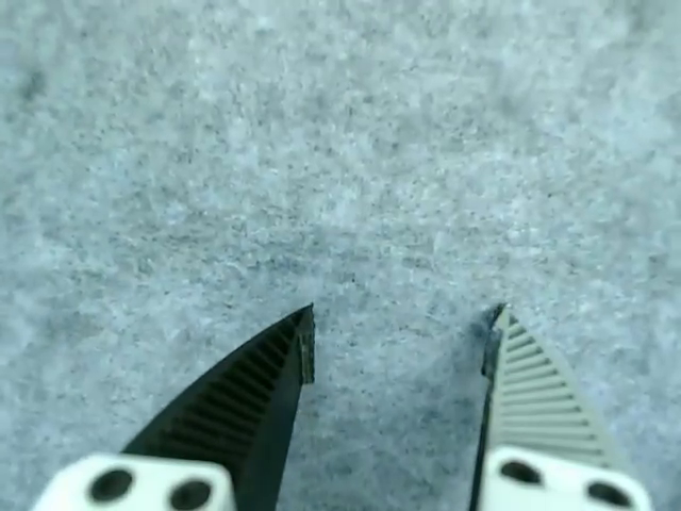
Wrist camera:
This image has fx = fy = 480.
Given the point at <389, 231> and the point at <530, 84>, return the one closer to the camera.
the point at <530, 84>
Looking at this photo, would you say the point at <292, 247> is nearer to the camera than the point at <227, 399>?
no
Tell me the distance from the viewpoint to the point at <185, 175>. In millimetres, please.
137 mm
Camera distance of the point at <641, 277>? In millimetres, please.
128 mm
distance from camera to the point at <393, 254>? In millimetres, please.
141 mm
